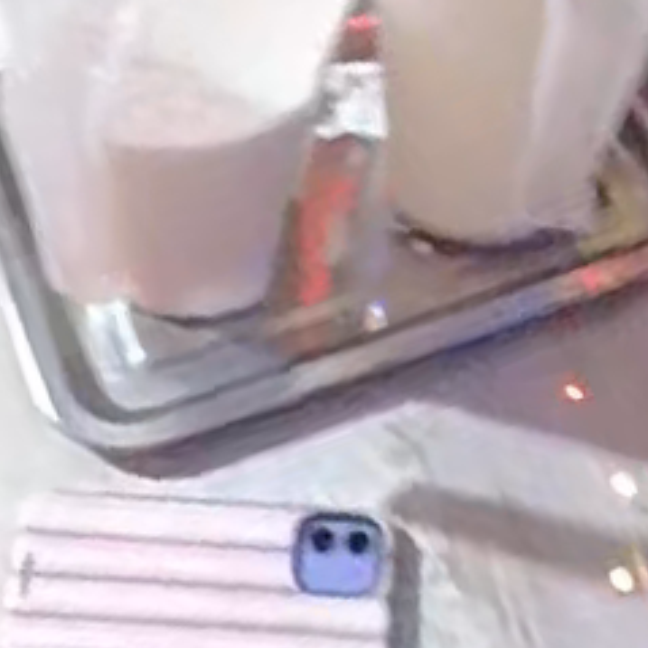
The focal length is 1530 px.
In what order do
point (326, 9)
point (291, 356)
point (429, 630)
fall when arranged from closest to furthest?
point (326, 9)
point (429, 630)
point (291, 356)

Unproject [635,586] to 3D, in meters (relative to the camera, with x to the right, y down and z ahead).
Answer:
(0.124, 0.105, 0.615)

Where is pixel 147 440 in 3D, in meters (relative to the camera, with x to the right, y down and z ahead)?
(-0.073, 0.048, 0.636)

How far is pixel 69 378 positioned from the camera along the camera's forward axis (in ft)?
2.13

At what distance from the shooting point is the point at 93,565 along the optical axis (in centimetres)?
60.6

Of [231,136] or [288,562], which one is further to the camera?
[288,562]

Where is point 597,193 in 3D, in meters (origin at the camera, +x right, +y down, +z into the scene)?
(0.122, -0.058, 0.682)

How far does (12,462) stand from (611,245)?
27.9cm

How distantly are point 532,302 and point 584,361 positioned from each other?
0.333ft

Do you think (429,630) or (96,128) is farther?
(429,630)

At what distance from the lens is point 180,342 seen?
67.7 cm

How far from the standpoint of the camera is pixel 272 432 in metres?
0.64

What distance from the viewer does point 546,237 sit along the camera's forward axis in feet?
2.24

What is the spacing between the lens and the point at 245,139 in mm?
537

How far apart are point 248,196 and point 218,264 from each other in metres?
0.06

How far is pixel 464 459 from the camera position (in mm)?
646

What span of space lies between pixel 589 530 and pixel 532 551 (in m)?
0.03

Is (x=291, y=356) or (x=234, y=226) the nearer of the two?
(x=234, y=226)

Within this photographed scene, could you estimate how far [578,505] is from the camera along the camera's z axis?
0.64 meters

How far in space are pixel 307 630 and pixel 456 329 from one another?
0.15 meters

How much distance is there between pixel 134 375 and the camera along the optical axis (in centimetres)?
66.6

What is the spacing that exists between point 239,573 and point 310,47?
0.21m

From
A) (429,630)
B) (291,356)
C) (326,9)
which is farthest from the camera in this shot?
(291,356)
